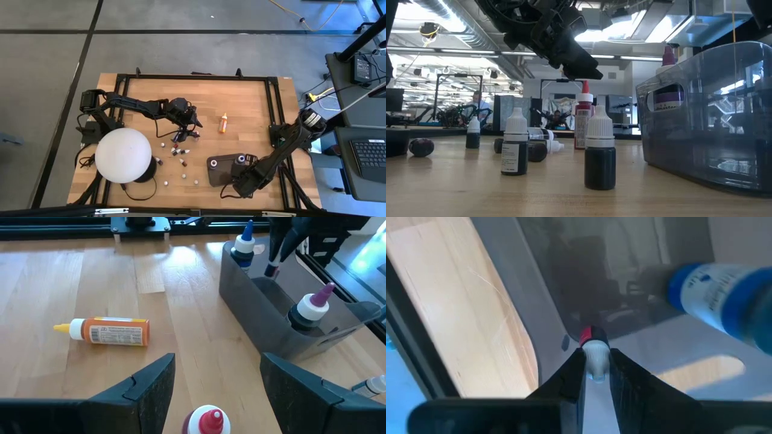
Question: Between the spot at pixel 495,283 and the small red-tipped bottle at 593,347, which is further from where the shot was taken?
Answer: the spot at pixel 495,283

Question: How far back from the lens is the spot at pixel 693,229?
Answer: 13 cm

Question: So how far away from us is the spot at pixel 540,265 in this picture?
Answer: 14 cm

